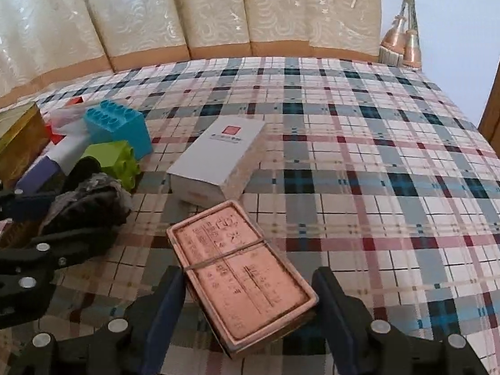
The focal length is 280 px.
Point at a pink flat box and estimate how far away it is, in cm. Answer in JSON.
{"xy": [244, 278], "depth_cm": 11.1}
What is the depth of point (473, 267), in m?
0.133
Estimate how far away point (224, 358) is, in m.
0.117
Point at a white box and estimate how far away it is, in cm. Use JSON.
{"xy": [218, 160], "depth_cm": 17.6}
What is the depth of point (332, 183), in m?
0.192
